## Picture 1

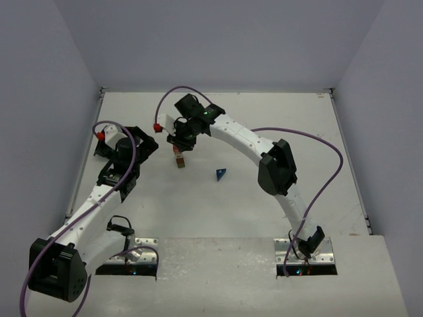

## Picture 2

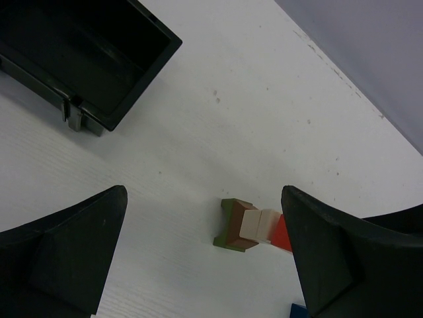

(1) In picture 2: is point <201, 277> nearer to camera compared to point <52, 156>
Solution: No
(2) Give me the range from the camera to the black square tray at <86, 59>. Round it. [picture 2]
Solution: Roughly 0.28 m
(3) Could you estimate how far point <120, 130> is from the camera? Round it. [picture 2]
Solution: Roughly 0.29 m
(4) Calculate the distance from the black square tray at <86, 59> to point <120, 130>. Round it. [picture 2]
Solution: Roughly 0.09 m
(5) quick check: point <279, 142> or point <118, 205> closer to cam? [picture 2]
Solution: Point <118, 205>
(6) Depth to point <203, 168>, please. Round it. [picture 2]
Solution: Roughly 0.33 m
